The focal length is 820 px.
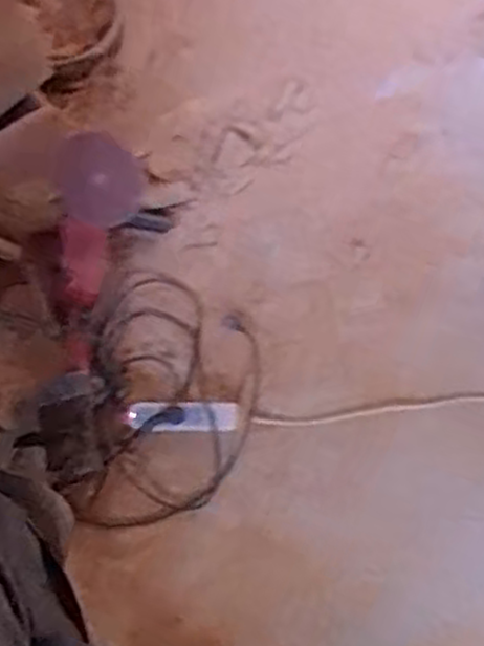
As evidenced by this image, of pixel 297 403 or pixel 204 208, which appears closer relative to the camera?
pixel 297 403

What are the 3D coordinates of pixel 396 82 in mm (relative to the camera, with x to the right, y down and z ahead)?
(339, -522, 1896)

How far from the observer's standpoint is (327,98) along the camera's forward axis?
6.100ft

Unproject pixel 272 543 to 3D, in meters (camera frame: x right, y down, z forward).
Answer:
(0.056, 0.400, 1.460)

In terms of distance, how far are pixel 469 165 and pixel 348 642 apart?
1006 millimetres

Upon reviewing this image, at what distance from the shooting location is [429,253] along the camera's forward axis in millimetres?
1687

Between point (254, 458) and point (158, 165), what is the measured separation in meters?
0.646

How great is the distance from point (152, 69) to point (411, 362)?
88.2 centimetres

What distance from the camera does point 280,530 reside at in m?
1.472

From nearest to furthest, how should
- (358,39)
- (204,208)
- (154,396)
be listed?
(154,396) → (204,208) → (358,39)

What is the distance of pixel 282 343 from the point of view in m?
1.607

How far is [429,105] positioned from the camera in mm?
1872

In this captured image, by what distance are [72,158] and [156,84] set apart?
11.88 inches

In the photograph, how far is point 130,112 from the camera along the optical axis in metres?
1.835

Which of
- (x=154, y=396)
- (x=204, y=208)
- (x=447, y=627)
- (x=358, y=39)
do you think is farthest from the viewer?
(x=358, y=39)

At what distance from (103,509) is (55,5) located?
45.30 inches

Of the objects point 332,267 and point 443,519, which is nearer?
point 443,519

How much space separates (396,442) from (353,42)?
954 mm

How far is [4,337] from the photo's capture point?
159.2 centimetres

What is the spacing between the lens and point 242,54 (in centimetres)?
193.8

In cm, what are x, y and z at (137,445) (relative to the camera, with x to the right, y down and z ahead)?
(-19.1, 22.4, 149.3)

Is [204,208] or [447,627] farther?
[204,208]

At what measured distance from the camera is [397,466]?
148.8 centimetres
